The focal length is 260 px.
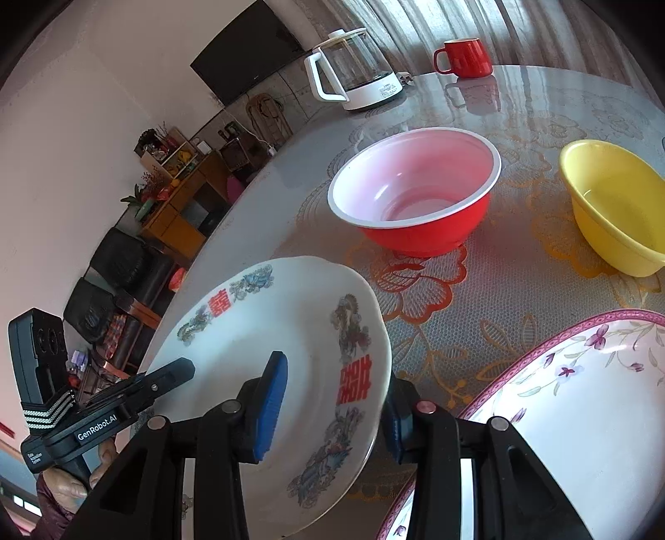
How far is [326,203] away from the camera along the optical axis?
0.881 feet

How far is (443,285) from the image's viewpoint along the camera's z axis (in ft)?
0.485

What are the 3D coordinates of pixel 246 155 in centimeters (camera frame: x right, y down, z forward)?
(-76.3, -129.1, 210.7)

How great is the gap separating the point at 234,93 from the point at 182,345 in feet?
7.883

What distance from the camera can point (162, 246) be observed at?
7.106 feet

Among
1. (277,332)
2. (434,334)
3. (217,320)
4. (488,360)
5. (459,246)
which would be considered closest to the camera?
(488,360)

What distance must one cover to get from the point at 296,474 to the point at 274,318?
109 mm

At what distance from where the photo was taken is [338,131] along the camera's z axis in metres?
0.398

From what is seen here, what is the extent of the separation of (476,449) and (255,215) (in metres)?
0.366

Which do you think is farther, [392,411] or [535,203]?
[535,203]

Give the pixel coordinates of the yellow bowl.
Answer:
[614,207]

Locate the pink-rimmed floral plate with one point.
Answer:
[582, 398]

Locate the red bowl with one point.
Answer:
(415, 195)

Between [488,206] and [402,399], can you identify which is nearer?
[402,399]

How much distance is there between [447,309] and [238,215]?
14.03 inches

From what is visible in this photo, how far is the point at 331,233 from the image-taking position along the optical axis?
0.234 metres

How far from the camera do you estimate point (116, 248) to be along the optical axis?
76.59 inches

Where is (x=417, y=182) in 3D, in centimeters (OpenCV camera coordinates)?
(7.5, -8.9, 18.8)

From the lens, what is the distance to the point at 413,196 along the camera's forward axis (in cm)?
19.6

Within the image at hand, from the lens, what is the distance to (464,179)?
0.505 ft
